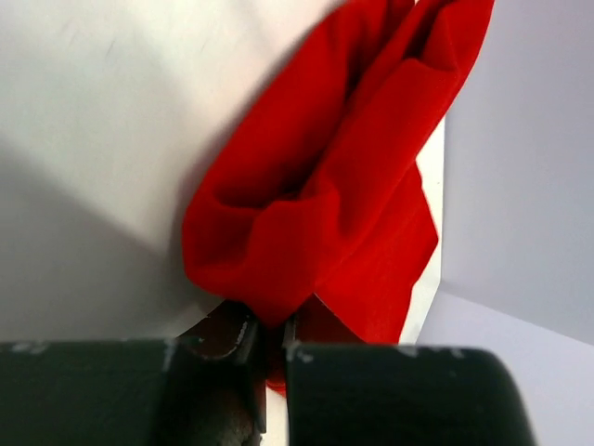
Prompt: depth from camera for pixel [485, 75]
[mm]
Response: Around 313 mm.

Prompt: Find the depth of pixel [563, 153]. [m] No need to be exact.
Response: Around 0.34 m.

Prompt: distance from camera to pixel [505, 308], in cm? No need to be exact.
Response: Around 71 cm.

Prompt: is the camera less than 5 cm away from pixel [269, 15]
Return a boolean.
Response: False

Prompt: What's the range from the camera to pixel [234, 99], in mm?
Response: Around 120 mm.

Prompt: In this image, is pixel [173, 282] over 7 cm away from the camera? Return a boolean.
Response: True

